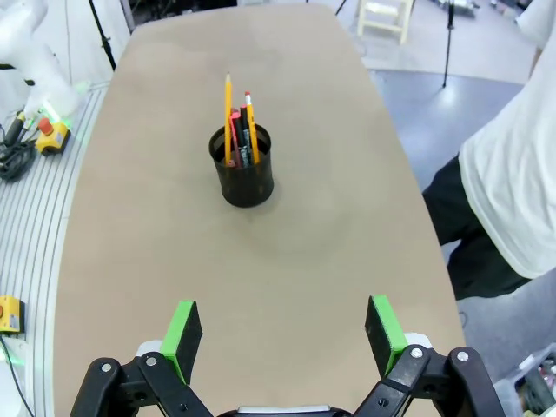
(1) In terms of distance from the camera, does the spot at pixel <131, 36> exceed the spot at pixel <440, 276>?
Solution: yes
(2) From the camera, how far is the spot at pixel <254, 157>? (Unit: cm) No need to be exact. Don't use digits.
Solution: forty-three centimetres
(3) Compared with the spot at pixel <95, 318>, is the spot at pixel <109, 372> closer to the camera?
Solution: yes
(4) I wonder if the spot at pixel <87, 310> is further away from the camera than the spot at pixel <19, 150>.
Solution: no
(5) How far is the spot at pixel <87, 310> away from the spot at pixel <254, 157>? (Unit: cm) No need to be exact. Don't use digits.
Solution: thirty-four centimetres
